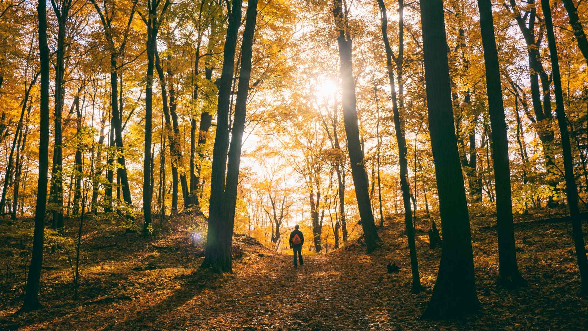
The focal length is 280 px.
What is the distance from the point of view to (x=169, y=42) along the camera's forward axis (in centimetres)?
1353

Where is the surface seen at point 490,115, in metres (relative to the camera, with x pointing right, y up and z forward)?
(4.46, 1.13, 6.39)

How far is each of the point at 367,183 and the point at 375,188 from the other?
513 inches

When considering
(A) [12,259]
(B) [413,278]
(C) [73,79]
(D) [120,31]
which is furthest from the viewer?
(C) [73,79]

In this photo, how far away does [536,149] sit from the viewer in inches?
388

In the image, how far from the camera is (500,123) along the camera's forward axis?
20.7 ft

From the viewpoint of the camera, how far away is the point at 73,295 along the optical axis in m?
6.57

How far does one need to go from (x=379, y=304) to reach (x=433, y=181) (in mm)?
4210

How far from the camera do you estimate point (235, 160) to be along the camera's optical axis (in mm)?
9641

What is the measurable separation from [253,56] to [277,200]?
53.4 ft

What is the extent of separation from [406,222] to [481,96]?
22.0ft

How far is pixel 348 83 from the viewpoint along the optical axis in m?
12.8

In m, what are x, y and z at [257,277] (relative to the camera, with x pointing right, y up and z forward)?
(-1.24, -3.82, 9.65)

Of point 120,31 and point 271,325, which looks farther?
point 120,31

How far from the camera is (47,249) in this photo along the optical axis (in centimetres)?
978

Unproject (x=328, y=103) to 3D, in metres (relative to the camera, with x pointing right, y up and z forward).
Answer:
(2.31, 4.15, 18.88)

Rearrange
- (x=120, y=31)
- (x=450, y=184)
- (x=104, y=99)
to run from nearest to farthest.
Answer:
(x=450, y=184)
(x=120, y=31)
(x=104, y=99)

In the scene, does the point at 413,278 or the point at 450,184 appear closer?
the point at 450,184

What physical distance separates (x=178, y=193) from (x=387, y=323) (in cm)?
3078

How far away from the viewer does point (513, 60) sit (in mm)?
11445

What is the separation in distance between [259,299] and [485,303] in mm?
4964

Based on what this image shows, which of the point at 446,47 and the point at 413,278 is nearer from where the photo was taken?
the point at 446,47

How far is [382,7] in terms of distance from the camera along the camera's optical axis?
7.90 m
